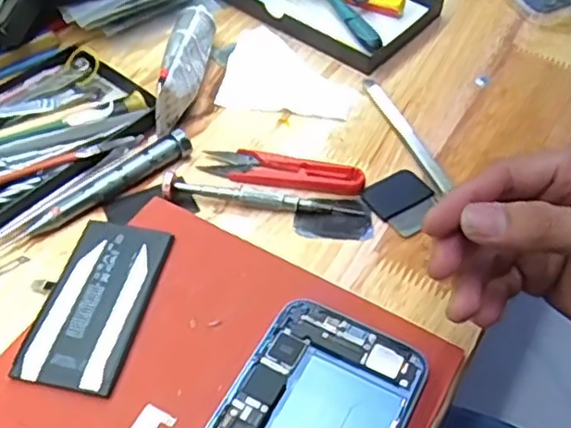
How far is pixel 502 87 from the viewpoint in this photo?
477 mm

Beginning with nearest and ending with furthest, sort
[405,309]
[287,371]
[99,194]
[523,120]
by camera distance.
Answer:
[287,371], [405,309], [99,194], [523,120]

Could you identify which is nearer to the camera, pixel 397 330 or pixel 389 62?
pixel 397 330

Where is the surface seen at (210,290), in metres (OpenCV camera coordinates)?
(-0.040, 0.041, 0.354)

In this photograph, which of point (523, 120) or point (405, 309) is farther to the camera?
point (523, 120)

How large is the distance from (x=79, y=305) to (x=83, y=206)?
74 millimetres

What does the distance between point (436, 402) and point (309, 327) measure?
70mm

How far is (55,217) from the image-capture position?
0.386 meters

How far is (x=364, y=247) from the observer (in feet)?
1.265

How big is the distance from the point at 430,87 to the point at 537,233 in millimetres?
218

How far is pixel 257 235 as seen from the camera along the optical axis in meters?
0.385

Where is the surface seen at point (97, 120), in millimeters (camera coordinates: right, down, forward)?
(-120, -60, 428)

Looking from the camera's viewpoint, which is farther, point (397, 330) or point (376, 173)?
point (376, 173)

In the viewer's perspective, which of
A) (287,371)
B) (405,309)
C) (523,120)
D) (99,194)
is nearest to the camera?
(287,371)

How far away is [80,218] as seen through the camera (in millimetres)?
389

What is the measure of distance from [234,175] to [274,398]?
155 mm

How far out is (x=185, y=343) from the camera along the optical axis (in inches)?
13.12

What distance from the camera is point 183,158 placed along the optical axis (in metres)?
0.427

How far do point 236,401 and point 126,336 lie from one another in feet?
0.220

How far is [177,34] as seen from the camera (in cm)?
45.1

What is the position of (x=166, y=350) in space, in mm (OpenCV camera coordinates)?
(-59, 68, 331)

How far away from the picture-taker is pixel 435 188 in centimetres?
40.6

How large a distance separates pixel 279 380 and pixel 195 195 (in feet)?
0.443
